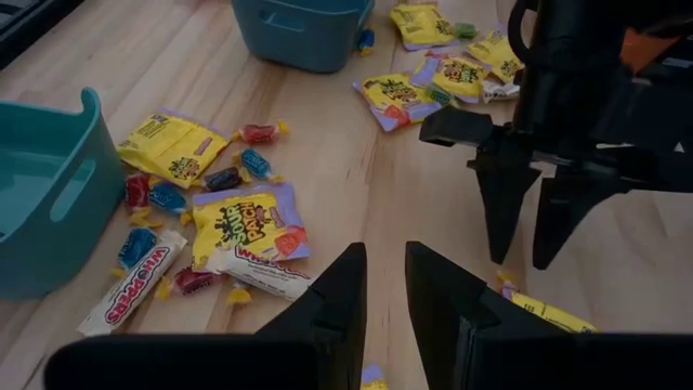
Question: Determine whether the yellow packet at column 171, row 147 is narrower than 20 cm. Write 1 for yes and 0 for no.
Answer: 1

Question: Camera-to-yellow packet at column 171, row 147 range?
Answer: 31 cm

